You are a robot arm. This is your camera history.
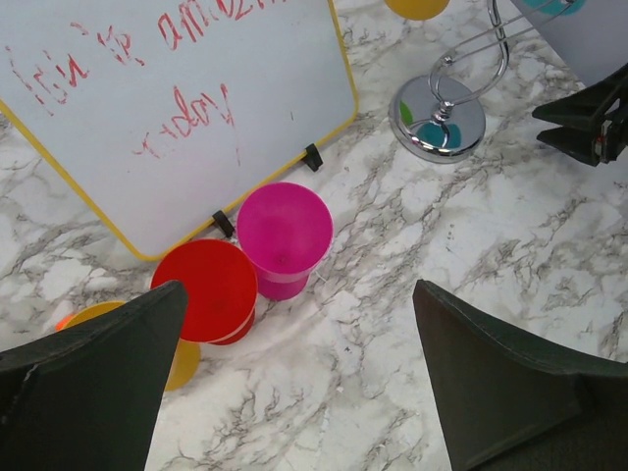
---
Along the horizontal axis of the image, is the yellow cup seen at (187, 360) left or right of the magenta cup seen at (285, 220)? left
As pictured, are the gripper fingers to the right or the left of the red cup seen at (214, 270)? right
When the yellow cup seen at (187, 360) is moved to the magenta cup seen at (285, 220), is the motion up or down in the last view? up
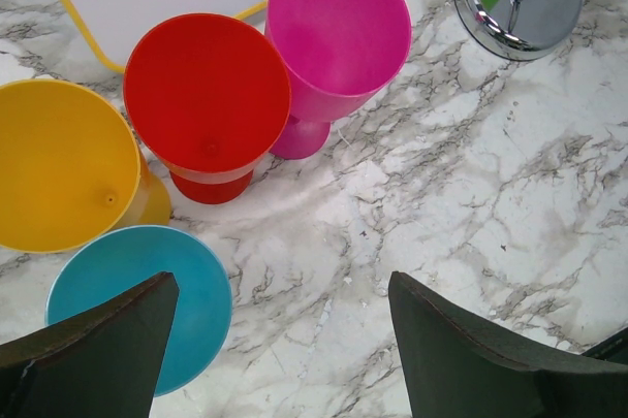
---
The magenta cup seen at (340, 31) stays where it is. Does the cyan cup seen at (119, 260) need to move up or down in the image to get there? up
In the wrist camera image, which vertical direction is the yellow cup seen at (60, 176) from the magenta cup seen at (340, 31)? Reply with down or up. down
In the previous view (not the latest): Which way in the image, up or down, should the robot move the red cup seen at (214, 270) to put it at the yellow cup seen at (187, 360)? down
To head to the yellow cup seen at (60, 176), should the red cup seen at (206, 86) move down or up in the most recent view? down
